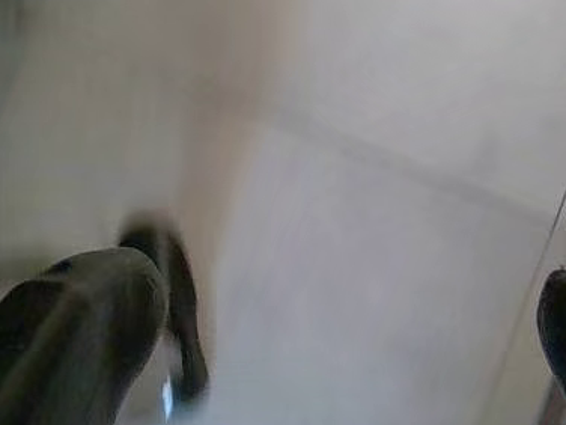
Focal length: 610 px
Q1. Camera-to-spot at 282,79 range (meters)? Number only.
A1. 0.630

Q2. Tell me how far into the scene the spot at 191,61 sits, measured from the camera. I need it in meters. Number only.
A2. 0.670

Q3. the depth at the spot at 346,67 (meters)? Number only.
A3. 0.624

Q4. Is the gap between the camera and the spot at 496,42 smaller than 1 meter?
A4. yes

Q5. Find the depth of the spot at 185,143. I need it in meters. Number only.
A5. 0.678

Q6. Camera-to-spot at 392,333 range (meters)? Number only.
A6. 0.620

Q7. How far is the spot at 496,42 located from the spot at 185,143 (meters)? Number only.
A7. 0.344

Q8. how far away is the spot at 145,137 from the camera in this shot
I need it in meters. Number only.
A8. 0.673

